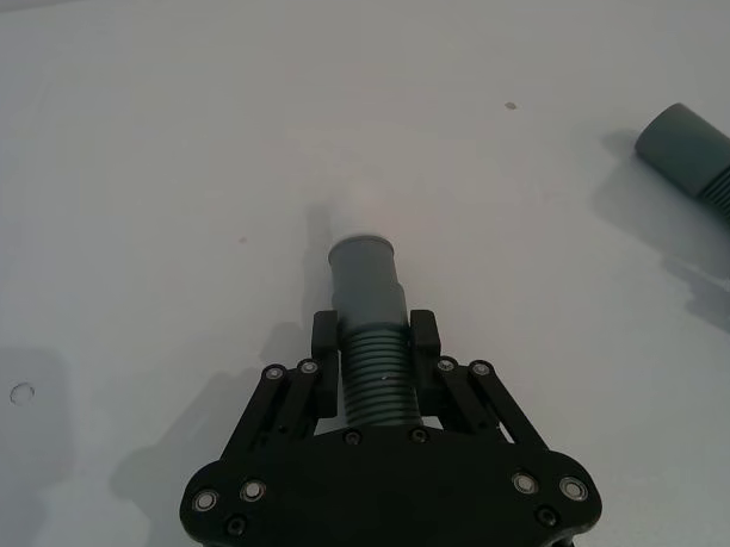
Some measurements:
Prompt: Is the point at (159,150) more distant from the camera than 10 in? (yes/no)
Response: No

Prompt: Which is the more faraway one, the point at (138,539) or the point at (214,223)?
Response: The point at (214,223)

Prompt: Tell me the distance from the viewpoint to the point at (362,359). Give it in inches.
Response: About 5.7 in

